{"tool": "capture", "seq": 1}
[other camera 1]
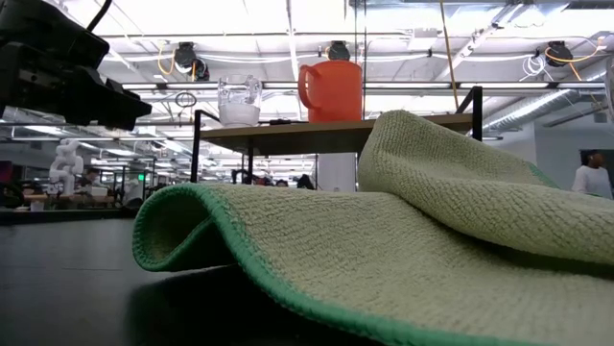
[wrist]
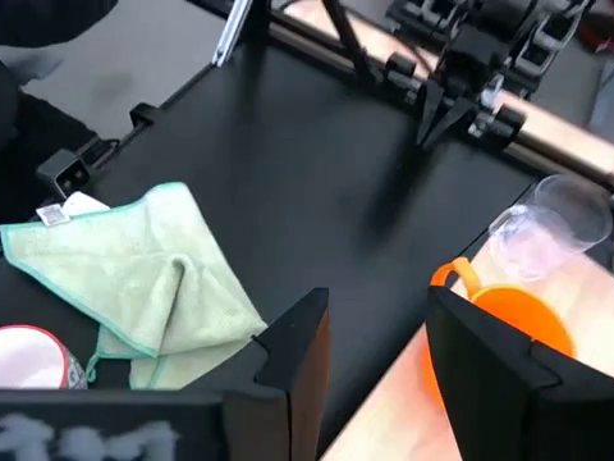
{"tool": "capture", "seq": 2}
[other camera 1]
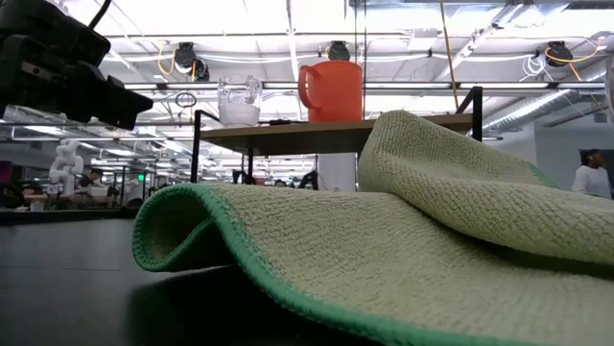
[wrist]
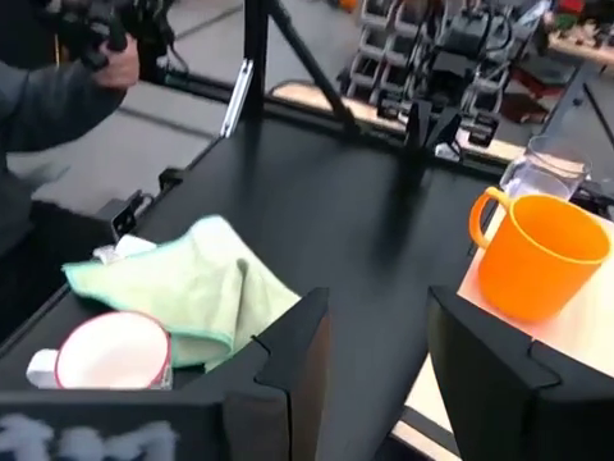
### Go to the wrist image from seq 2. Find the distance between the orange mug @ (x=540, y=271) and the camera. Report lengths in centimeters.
31.8

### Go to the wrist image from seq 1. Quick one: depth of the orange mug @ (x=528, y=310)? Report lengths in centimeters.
28.8

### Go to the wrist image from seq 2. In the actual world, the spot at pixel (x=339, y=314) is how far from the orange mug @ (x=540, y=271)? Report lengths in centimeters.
26.5

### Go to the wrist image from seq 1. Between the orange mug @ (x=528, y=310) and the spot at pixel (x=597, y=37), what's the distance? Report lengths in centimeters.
294.1

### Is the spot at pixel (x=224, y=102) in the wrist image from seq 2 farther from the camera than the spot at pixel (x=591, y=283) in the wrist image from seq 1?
yep

